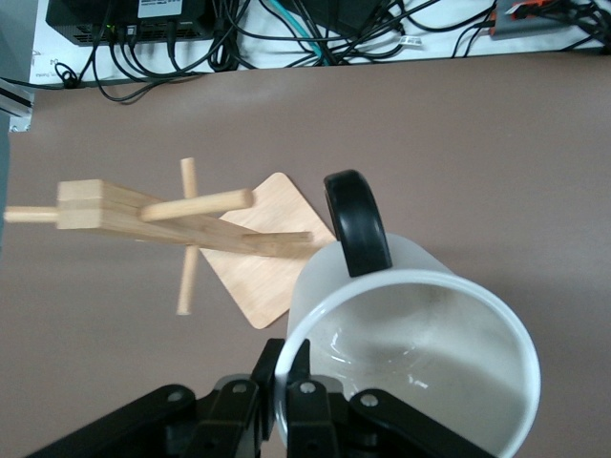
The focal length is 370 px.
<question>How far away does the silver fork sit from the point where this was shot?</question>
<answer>I don't see any silver fork in this image.</answer>
